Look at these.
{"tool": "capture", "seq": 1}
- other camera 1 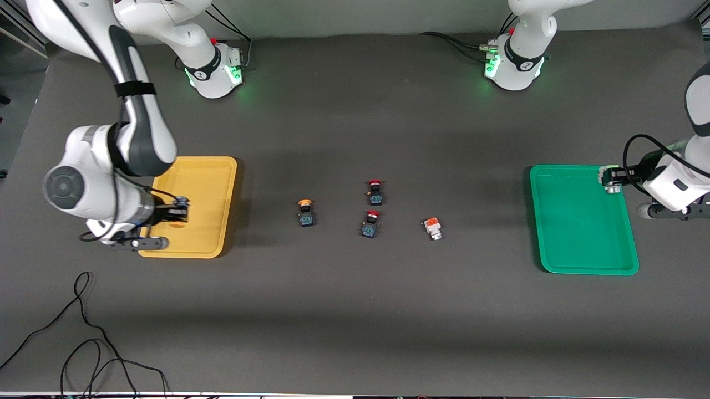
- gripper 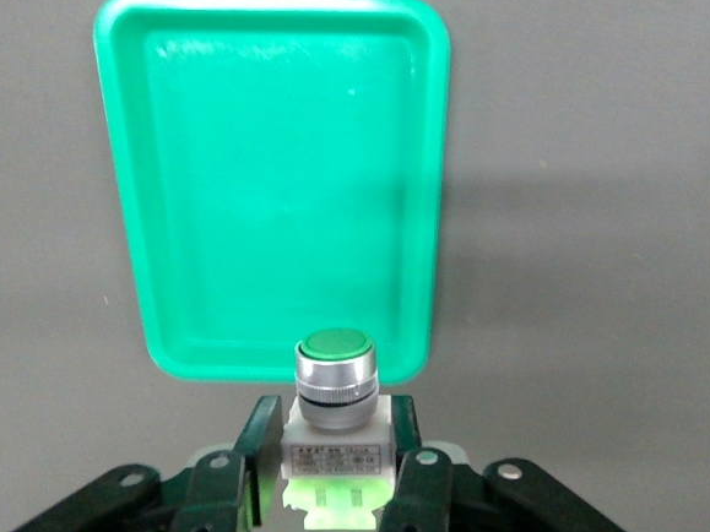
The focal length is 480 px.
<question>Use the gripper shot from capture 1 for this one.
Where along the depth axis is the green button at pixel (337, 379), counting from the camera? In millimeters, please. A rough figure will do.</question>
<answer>152</answer>
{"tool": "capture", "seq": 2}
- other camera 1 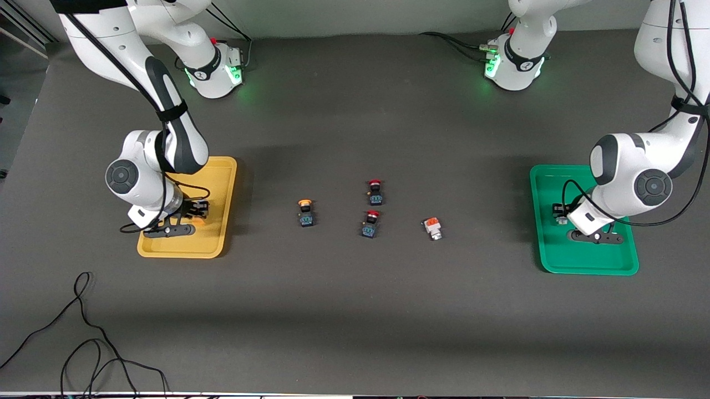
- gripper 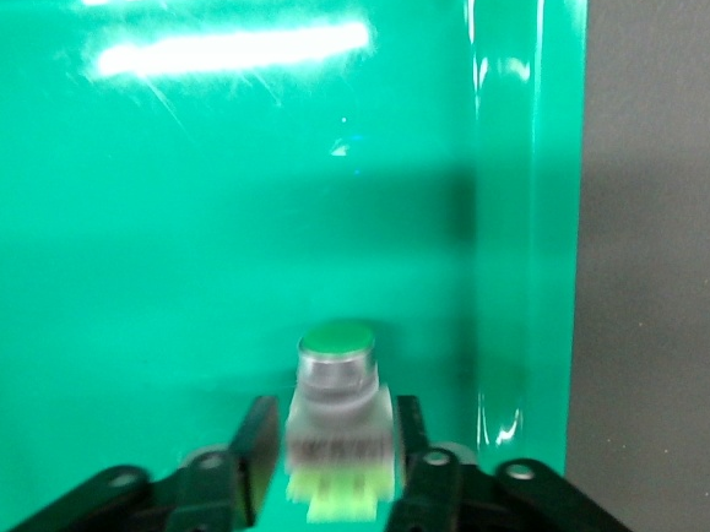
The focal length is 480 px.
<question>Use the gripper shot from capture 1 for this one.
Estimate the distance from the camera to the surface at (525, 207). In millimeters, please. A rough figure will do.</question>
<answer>419</answer>
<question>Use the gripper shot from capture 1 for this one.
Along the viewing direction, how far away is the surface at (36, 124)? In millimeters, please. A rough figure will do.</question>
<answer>404</answer>
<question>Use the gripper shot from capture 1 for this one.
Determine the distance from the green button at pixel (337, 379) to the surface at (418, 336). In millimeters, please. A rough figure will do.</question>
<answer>294</answer>
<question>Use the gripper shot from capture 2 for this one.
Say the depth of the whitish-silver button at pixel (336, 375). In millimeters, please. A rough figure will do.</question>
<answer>153</answer>
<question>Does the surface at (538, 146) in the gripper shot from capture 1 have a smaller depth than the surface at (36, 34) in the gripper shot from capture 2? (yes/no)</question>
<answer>No.</answer>
